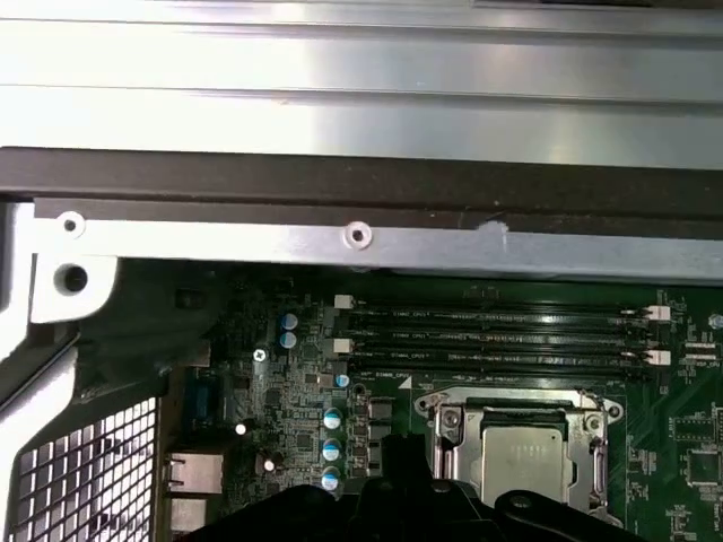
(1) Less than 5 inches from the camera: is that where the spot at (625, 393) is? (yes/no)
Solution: no
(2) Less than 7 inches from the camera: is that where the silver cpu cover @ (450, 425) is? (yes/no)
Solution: no
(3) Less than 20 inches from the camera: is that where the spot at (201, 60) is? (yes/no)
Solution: yes
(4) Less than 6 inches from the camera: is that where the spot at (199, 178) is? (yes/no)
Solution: yes
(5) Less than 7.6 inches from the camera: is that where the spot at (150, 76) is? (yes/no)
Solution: no
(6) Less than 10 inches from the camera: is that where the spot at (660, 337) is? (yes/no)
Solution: yes
